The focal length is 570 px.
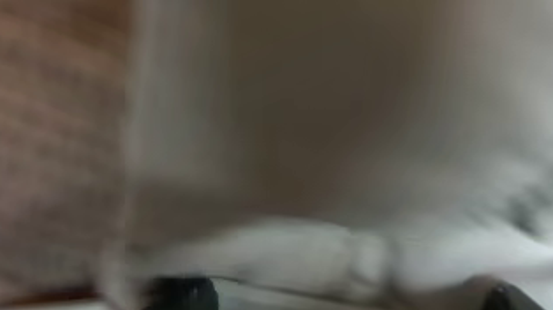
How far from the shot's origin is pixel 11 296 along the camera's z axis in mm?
116

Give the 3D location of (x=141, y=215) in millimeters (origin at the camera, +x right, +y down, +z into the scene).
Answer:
(-25, 11, 114)

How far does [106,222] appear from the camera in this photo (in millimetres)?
114

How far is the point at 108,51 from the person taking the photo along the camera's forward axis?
0.363 feet

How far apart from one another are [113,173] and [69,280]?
22 mm

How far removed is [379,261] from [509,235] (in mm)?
26

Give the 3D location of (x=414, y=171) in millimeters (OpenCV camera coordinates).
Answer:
(27, 3, 110)

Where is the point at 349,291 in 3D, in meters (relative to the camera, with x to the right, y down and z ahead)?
(0.015, 0.026, 0.113)

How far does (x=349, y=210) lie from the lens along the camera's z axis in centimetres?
11.2

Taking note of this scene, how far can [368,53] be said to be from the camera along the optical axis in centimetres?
10.8

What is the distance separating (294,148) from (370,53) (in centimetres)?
2.4

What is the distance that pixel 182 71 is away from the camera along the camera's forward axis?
0.364ft

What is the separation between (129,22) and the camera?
0.361 feet

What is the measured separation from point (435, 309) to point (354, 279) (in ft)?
0.056

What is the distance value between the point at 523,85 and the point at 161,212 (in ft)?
0.243

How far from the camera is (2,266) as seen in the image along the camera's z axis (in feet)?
0.379

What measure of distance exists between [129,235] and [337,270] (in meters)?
0.040

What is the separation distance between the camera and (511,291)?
3.32 inches
